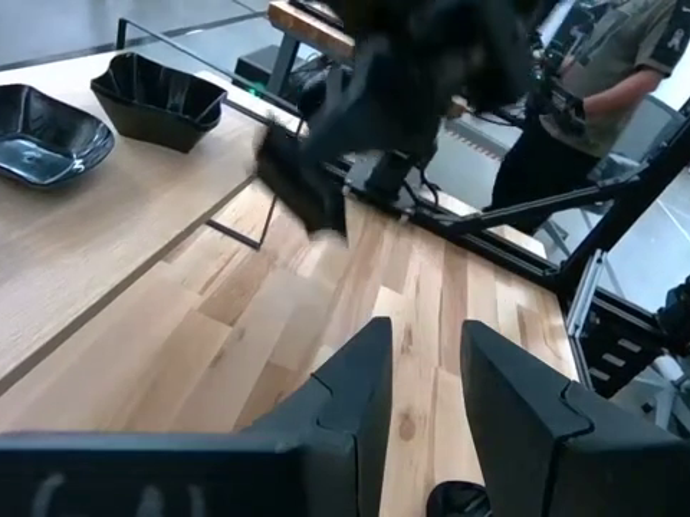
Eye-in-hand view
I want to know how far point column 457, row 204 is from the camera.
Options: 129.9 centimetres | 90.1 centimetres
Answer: 90.1 centimetres
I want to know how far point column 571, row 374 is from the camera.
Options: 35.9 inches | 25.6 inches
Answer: 25.6 inches
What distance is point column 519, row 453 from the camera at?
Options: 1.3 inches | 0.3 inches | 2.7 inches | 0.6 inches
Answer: 2.7 inches
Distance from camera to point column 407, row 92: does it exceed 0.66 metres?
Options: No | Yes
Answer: No
